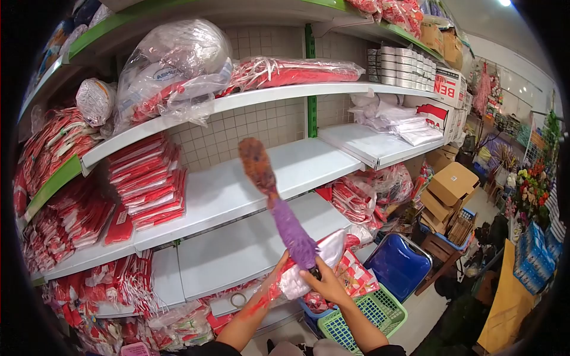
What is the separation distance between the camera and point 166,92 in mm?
246

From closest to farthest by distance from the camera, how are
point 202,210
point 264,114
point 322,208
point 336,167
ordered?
point 202,210, point 336,167, point 264,114, point 322,208

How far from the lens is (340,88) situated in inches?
19.52

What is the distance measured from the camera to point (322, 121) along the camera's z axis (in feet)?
3.249

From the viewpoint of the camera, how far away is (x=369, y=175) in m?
1.092

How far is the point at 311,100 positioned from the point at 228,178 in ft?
1.784

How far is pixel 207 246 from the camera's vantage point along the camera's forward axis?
80.0cm

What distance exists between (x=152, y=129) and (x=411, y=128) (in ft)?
4.033

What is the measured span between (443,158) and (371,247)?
3.573ft

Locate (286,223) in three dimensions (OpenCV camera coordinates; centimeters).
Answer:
(-1.3, 9.8, 40.0)

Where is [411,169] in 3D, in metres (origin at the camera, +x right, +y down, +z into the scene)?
(1.028, -0.089, 1.328)

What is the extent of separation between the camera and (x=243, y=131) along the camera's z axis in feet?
2.551

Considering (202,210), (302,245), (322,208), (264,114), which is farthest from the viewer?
(322,208)

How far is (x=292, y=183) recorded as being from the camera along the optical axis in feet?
1.965

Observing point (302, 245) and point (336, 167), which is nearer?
point (302, 245)

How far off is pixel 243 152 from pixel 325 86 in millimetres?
297

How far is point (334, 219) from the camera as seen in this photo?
90.5 centimetres

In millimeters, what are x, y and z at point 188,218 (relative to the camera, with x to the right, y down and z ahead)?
(-306, 115, 470)

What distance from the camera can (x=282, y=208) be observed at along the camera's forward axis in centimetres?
41.1

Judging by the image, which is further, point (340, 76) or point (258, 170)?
point (340, 76)

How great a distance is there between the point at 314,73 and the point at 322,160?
0.338 meters

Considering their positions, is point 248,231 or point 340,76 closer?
point 340,76

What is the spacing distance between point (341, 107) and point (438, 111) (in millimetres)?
858
